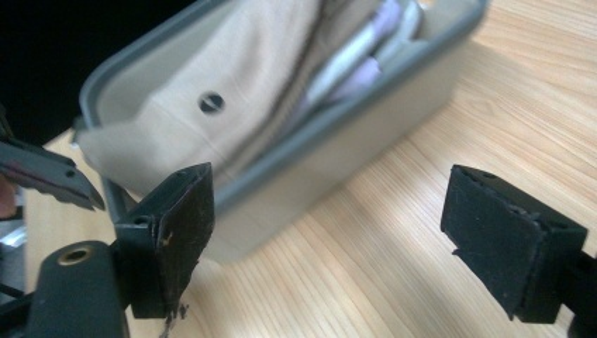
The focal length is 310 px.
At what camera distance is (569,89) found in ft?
0.753

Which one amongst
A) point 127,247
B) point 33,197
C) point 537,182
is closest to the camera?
point 127,247

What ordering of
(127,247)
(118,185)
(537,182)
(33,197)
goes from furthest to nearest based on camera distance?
1. (33,197)
2. (537,182)
3. (118,185)
4. (127,247)

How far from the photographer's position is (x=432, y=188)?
220 mm

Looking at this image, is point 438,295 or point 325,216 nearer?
point 438,295

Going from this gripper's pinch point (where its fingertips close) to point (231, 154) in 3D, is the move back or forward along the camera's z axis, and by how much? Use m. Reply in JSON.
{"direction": "forward", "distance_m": 0.066}

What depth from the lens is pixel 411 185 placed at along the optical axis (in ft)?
0.738

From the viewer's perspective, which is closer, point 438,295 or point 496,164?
point 438,295

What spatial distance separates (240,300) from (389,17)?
22.8cm

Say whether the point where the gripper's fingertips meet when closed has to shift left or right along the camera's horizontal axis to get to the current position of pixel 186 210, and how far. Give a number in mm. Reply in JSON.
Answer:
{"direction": "left", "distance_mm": 36}

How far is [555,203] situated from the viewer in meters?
0.193

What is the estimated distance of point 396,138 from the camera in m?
0.238

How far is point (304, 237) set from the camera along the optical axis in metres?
0.227

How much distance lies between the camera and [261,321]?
0.206 metres

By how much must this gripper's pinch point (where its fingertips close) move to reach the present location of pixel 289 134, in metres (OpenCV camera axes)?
(-0.015, -0.029, 0.090)

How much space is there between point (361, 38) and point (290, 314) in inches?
7.59

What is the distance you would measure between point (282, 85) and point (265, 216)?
0.276ft

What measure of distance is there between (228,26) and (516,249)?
212mm

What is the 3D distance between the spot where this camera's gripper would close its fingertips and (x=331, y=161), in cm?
8.9

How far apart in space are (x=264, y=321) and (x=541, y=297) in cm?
17.5

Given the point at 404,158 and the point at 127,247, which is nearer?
the point at 127,247

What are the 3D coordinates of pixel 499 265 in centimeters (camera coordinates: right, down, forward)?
(4.9, 2.4, 7.5)

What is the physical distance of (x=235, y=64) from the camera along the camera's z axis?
0.645ft

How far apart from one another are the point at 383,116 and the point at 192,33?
0.641ft

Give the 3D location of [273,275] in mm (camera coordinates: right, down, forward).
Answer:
(-17, 77, 219)

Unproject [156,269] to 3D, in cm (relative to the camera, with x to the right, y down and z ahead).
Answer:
(-2.9, 2.1, 6.4)

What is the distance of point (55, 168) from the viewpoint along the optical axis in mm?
122
